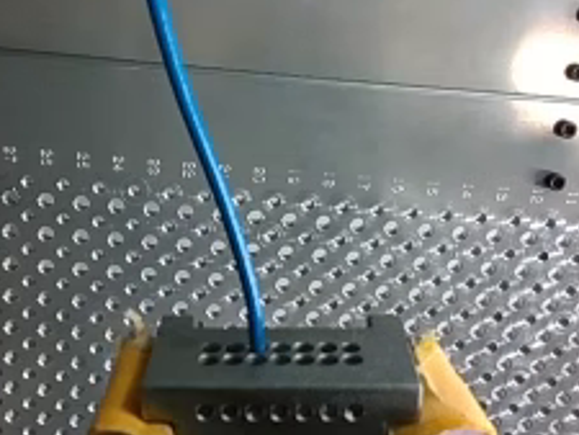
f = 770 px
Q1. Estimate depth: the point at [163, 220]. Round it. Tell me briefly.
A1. Somewhere near 44 cm.

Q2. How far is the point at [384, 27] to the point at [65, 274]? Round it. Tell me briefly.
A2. I get 23 cm.

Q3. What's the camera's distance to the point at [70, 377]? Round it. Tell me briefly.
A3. Roughly 47 cm from the viewpoint.

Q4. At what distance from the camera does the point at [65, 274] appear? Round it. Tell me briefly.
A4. I'd say 45 cm.

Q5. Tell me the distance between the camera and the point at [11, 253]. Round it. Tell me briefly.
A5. I'd say 45 cm.

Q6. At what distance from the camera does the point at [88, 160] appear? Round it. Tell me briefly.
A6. About 43 cm from the camera.

